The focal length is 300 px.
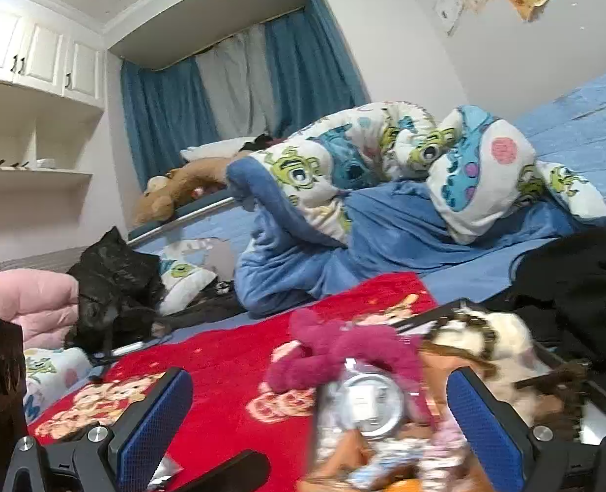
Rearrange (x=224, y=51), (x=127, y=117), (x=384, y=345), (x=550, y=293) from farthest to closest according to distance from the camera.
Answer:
(x=224, y=51) > (x=127, y=117) > (x=550, y=293) > (x=384, y=345)

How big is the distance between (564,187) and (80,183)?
2.404m

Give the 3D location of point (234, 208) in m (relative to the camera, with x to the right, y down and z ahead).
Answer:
(-0.328, -0.184, 1.427)

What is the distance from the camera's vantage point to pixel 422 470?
0.113m

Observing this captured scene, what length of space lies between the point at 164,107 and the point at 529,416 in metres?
2.629

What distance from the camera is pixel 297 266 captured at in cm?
93.3

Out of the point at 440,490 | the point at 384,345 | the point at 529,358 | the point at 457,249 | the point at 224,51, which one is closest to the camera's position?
the point at 440,490

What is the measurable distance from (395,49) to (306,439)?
1579 millimetres

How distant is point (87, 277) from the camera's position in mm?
1095

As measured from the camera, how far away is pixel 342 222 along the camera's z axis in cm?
93.6

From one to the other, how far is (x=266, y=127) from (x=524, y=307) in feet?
6.439

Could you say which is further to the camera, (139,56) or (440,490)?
(139,56)

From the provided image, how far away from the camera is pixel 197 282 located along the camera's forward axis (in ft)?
4.503

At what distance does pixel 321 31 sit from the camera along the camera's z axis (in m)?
1.784

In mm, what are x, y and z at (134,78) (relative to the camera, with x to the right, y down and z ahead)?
(-1298, -1325, 1808)

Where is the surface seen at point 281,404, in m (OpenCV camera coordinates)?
(-0.029, 0.197, 0.341)

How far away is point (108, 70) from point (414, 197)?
2162 millimetres

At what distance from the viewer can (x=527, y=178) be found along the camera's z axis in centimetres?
62.9

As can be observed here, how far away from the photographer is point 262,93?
1.957 metres

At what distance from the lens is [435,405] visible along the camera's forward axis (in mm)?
158

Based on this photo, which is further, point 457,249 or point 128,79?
point 128,79

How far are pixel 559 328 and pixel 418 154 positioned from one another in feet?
2.581

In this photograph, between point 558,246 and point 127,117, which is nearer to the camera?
point 558,246
